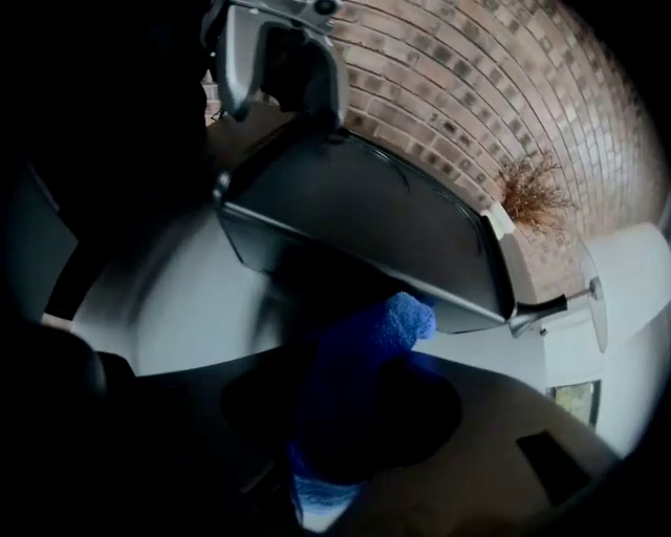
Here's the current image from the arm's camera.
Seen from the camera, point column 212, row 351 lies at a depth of 94 millimetres.
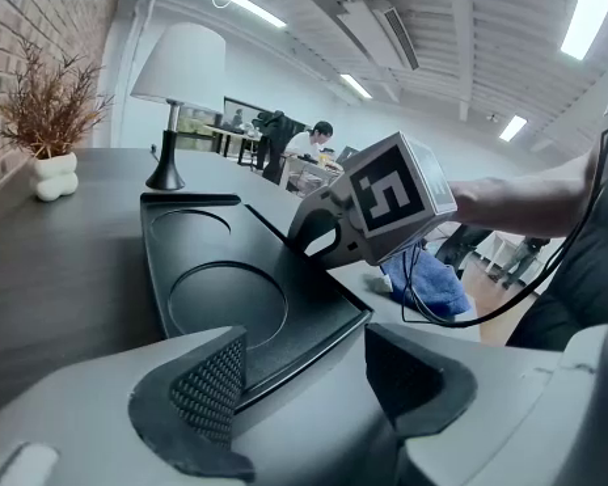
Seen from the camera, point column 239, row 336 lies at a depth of 85 millimetres.
